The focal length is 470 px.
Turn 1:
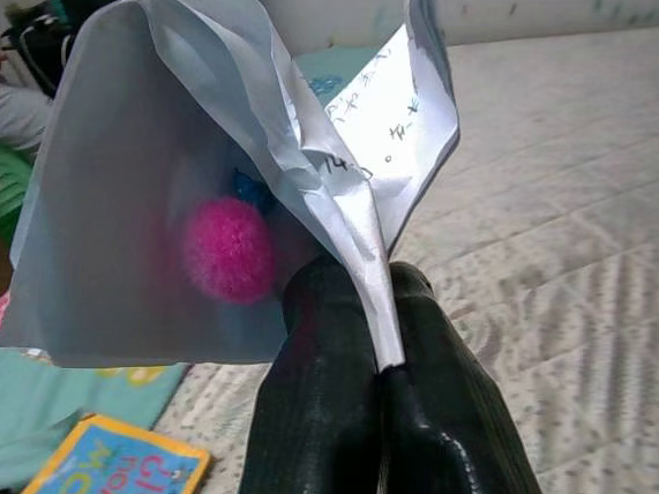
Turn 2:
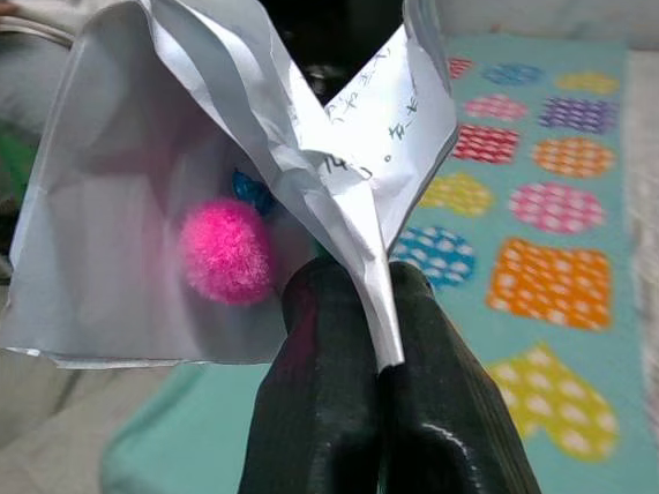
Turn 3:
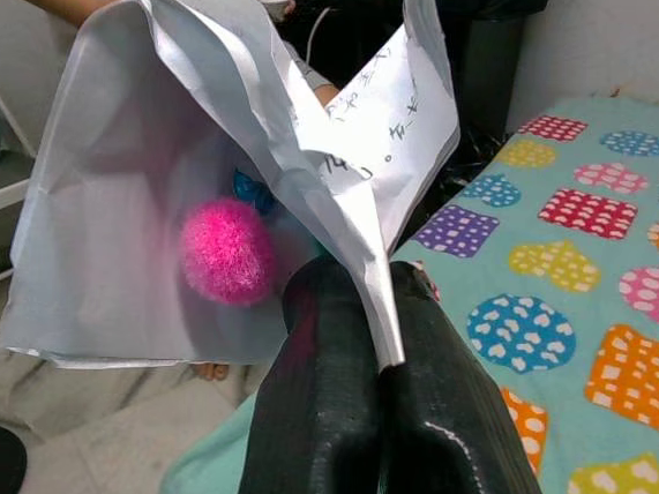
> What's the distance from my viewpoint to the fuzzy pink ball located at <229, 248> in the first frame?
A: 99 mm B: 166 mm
A
